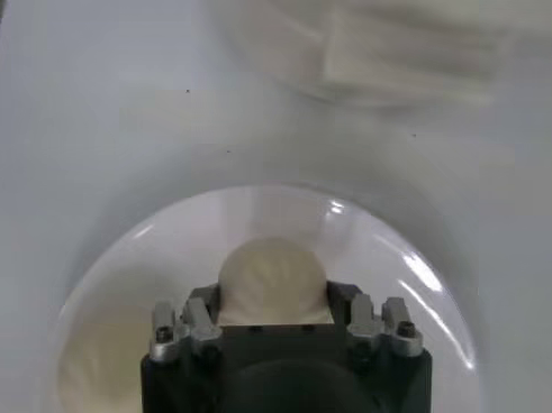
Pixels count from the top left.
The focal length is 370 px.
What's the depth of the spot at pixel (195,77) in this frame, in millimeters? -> 301 millimeters
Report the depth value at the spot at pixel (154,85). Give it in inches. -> 12 inches
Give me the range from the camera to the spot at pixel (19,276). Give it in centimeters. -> 28 centimeters
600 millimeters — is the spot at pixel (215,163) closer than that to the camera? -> yep
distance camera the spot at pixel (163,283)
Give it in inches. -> 11 inches
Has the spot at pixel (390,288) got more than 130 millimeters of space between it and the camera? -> yep
